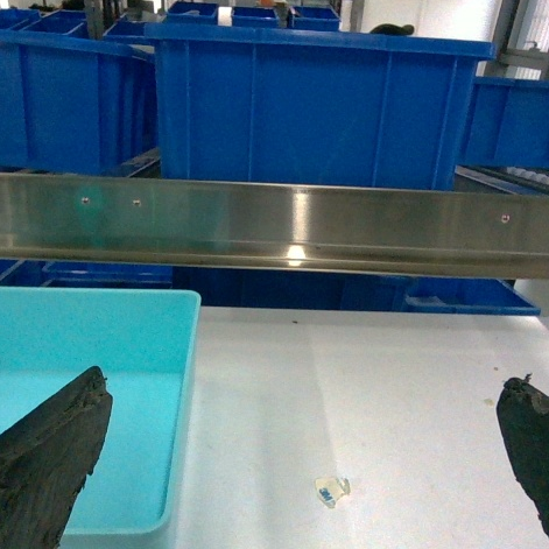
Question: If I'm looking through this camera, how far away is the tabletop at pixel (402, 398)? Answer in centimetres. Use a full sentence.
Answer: The tabletop at pixel (402, 398) is at a depth of 48.3cm.

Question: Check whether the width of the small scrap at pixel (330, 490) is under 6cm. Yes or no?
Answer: Yes

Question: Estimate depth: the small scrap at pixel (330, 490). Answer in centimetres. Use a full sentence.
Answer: The depth of the small scrap at pixel (330, 490) is 38.0cm.

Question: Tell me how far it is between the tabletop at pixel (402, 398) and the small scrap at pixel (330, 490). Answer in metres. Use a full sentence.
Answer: The real-world distance between the tabletop at pixel (402, 398) and the small scrap at pixel (330, 490) is approximately 0.145m.

